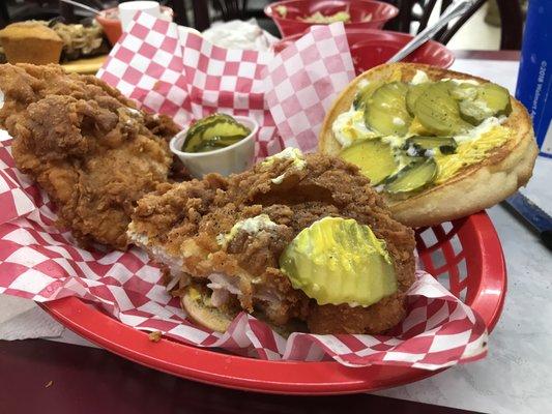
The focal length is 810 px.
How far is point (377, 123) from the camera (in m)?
0.495
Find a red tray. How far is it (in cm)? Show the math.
Position in the image: (315, 377)
Edge pixels: (63, 324), (504, 281)
Size in pixels = √((504 − 63)² + (324 − 281)²) = 443 px
Real size ≈ 19.9 cm
Depth = focal length × real size ÷ size in pixels = 810 × 19.9 ÷ 443 = 36.4 cm
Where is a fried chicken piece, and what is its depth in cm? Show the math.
Position in the image: (259, 235)
Edge pixels: (133, 218), (412, 260)
Size in pixels = √((412 − 133)² + (260 − 218)²) = 282 px
Real size ≈ 13.6 cm
Depth = focal length × real size ÷ size in pixels = 810 × 13.6 ÷ 282 = 39.1 cm
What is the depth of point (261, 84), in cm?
60.6
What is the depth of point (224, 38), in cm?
79.7
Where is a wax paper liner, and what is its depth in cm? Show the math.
Position in the image: (232, 80)
Edge pixels: (104, 65), (340, 90)
Size in pixels = √((340 − 104)² + (90 − 65)²) = 237 px
Real size ≈ 17.6 cm
Depth = focal length × real size ÷ size in pixels = 810 × 17.6 ÷ 237 = 60.2 cm
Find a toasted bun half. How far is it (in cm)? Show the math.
Position in the image: (470, 177)
Edge pixels: (331, 107), (518, 187)
Size in pixels = √((518 − 331)² + (187 − 107)²) = 203 px
Real size ≈ 11.1 cm
Depth = focal length × real size ÷ size in pixels = 810 × 11.1 ÷ 203 = 44.3 cm
